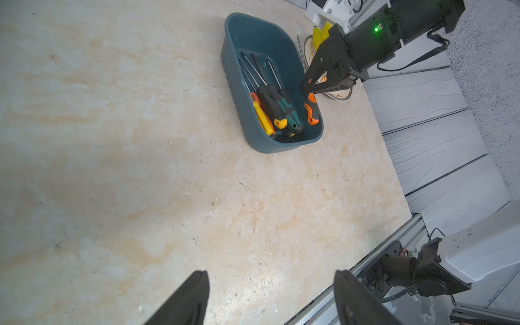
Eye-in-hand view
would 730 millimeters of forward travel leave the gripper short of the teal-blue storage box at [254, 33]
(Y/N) N
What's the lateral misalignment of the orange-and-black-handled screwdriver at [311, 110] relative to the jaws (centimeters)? Looks like 9.0 centimeters to the right.
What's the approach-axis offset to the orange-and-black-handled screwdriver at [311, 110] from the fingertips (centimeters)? 30.7 centimeters or so.
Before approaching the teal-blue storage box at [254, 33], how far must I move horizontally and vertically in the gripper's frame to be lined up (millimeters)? It's 21 millimeters to the left and 155 millimeters up.
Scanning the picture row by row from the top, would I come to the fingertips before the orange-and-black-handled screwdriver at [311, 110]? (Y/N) N.
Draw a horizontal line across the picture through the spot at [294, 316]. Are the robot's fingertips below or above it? The robot's fingertips appear above the spot at [294, 316] in the picture.
